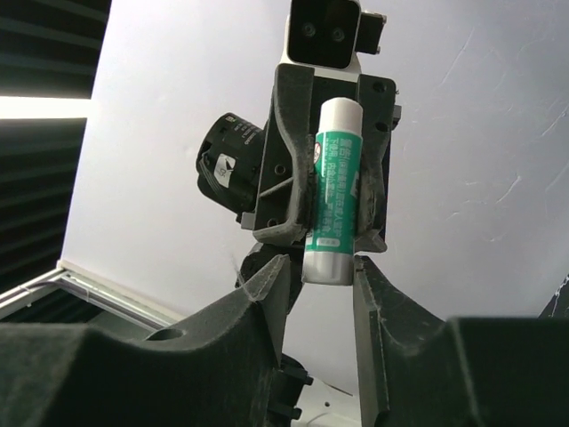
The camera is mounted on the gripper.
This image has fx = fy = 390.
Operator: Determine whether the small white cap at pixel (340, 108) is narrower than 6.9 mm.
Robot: Nope.
